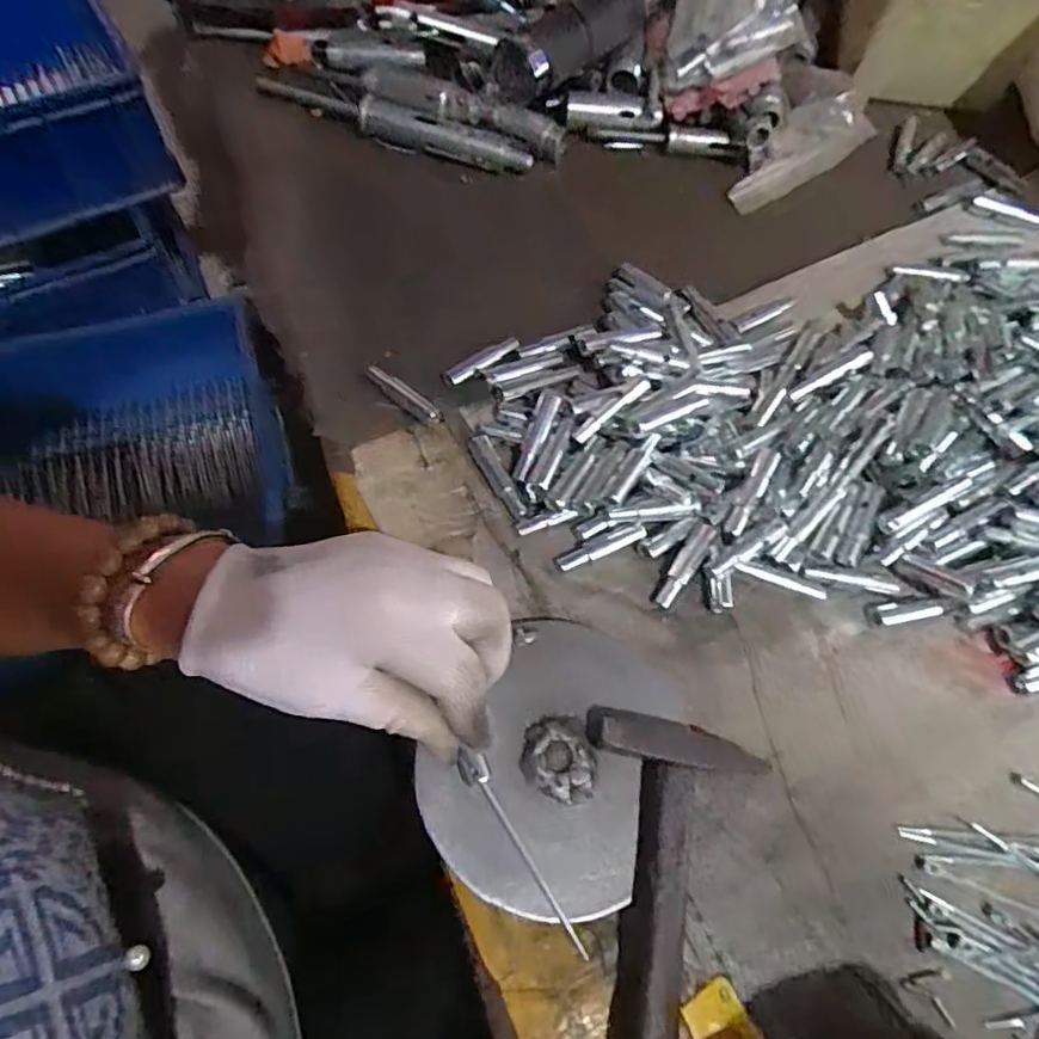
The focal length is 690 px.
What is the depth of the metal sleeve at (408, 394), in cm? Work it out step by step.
Edges: (365, 370), (440, 422)
Physical size ≈ 5.2 cm
Size in the image = √((440 − 365)² + (422 − 370)²) = 91 px
Distance = focal length × physical size ÷ size in the image = 690 × 5.2 ÷ 91 = 39.4 cm
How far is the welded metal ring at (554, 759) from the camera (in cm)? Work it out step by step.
Edges: (558, 715), (558, 802)
Physical size ≈ 4.0 cm
Size in the image = 802 − 715 = 87 px
Distance = focal length × physical size ÷ size in the image = 690 × 4.0 ÷ 87 = 31.7 cm
